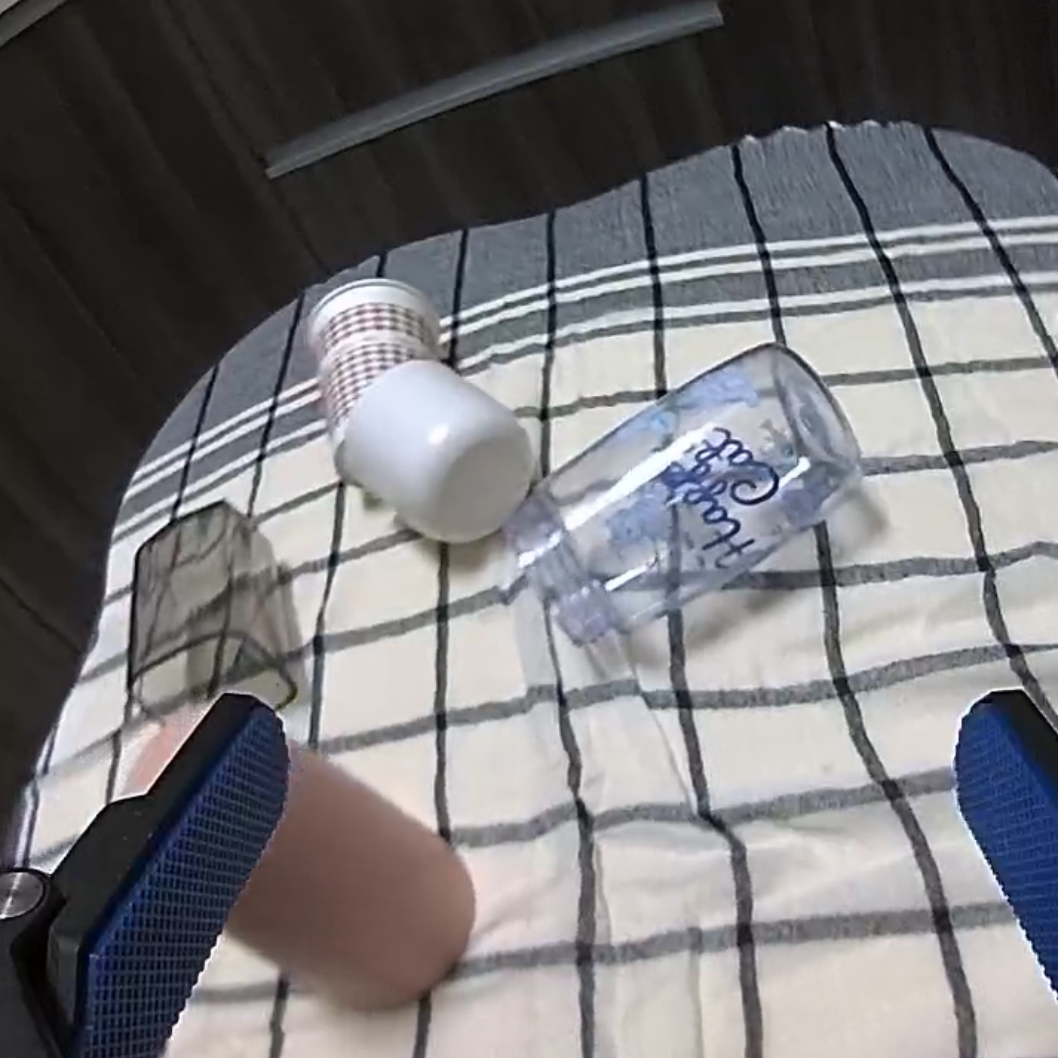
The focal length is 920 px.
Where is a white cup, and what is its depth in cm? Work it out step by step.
Position in the image: (438, 447)
Endpoints: (394, 508), (481, 392)
Apparent span = √((481 - 394)² + (508 - 392)²) = 145 px
Real span ≈ 6.2 cm
Depth = focal length × real span / apparent span = 920 × 6.2 / 145 = 39.3 cm
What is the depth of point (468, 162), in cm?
108.5
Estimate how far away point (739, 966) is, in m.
0.24
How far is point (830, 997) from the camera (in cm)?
22.8
